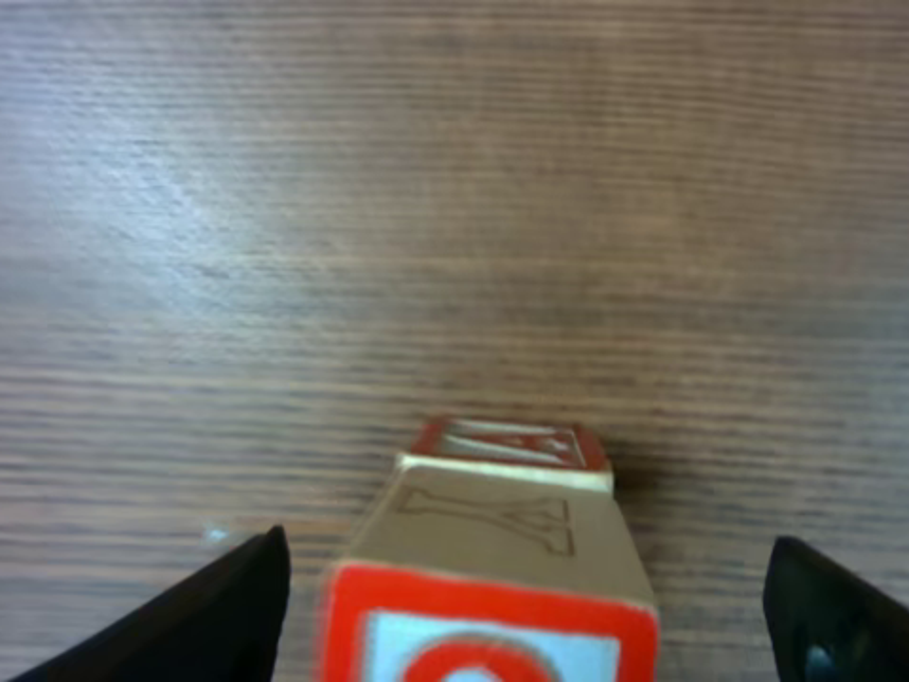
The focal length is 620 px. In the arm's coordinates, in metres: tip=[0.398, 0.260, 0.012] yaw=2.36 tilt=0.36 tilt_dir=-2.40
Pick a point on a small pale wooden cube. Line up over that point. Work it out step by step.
Small pale wooden cube: at (542, 453)
Where the gripper would land: (524, 514)
Offset right in the picture ≈ 0.003 m
Offset up in the picture ≈ 0.018 m
Picture right, in the arm's axes = (cos(yaw), sin(yaw)) = (cos(2.36), sin(2.36)) = (-0.710, 0.704)
Picture up, in the arm's axes = (-sin(yaw), cos(yaw)) = (-0.704, -0.710)
Move = offset right * picture right + offset up * picture up = 0.003 * (-0.710, 0.704) + 0.018 * (-0.704, -0.710) = (-0.015, -0.011) m
Target = tip + move = (0.398, 0.260) + (-0.015, -0.011) = (0.383, 0.249) m
Length of the move = sqrt((-0.015)^2 + (-0.011)^2) = 0.019 m
Lined up before moving (within 0.02 m)? 0.019 < 0.02, so yes
